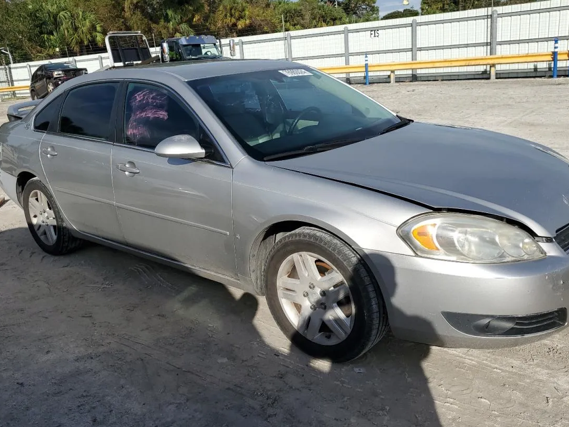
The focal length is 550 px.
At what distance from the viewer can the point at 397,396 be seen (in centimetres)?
272

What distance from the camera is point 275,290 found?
3.13 m

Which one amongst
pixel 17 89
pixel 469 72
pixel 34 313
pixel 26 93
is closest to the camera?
pixel 34 313

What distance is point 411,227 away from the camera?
2.57 meters

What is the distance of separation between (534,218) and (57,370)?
8.87ft

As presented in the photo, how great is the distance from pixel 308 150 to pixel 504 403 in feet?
5.66

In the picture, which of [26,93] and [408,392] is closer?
[408,392]

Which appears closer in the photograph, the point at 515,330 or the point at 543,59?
the point at 515,330

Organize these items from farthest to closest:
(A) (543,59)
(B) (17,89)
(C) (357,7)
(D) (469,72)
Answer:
(C) (357,7) > (B) (17,89) > (D) (469,72) > (A) (543,59)

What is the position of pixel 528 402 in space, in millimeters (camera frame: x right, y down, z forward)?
(1163, 899, 2617)

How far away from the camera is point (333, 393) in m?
2.78

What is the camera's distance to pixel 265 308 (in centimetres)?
372

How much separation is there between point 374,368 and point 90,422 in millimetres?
1475

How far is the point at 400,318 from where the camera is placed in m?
2.67

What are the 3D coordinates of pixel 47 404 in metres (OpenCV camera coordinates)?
(-1.24, 0.99, 2.87)

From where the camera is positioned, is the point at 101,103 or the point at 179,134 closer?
the point at 179,134

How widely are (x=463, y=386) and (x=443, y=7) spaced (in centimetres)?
4977

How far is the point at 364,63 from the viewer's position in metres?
22.8

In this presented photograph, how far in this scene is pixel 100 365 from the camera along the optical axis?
320cm

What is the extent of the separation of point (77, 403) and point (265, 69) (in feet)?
8.35

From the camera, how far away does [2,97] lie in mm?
33034

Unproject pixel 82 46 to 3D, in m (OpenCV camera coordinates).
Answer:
(-15.56, -12.87, 42.63)

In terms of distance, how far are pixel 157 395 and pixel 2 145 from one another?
3.50 m
